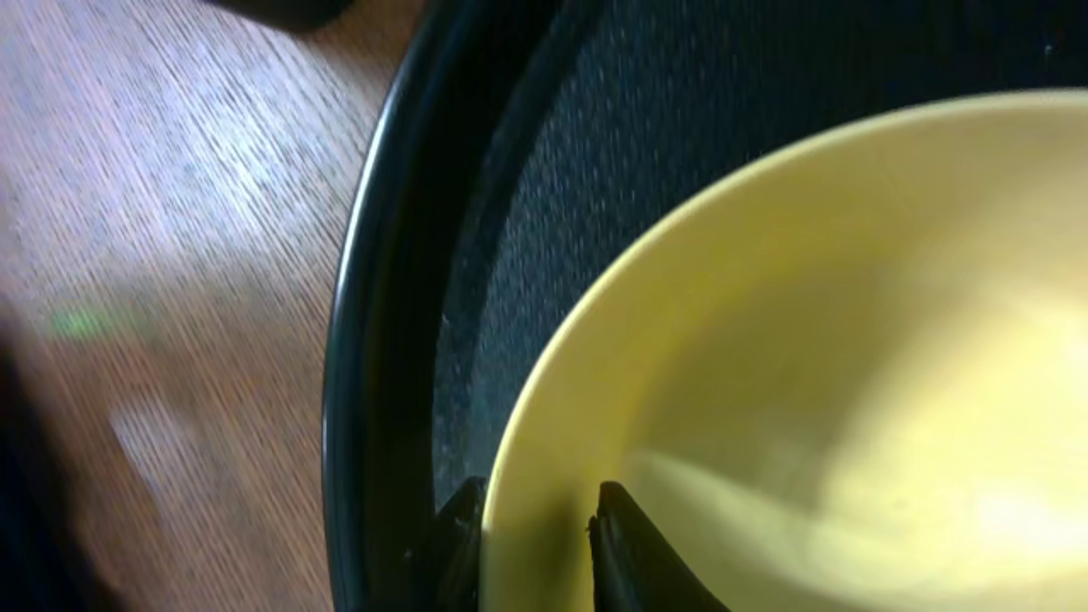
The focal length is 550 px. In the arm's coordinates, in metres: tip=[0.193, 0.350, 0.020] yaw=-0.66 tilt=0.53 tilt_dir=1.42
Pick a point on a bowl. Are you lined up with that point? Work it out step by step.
Bowl: at (810, 371)
Spot straight below the gripper: (574, 465)
Offset right in the image ≈ 0.046 m
Offset up in the image ≈ 0.023 m
Image right, in the arm's axes = (cos(yaw), sin(yaw)) = (cos(-0.66), sin(-0.66)) = (0.790, -0.613)
Image up, in the arm's axes = (-sin(yaw), cos(yaw)) = (0.613, 0.790)
Move = offset right * image right + offset up * image up = 0.046 * (0.790, -0.613) + 0.023 * (0.613, 0.790) = (0.050, -0.010) m
Goal = tip + move = (0.193, 0.350) + (0.050, -0.010) = (0.243, 0.340) m
Distance to move = sqrt(0.050^2 + (-0.010)^2) = 0.051 m
Lined up (within 0.02 m)? 0.051 >= 0.02, so no
